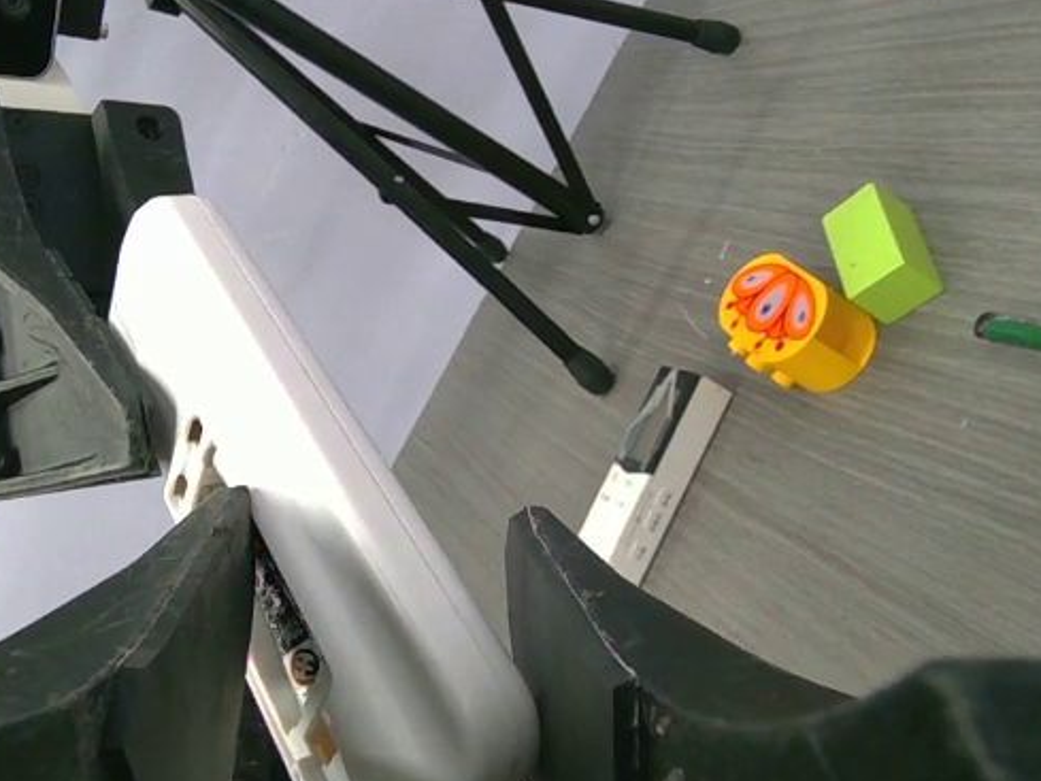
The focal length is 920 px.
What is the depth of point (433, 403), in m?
0.71
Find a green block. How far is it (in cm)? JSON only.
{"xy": [890, 277], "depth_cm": 34.6}
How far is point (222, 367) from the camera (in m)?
0.16
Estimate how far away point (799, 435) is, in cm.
38.2
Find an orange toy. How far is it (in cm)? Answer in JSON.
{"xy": [801, 333], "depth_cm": 35.9}
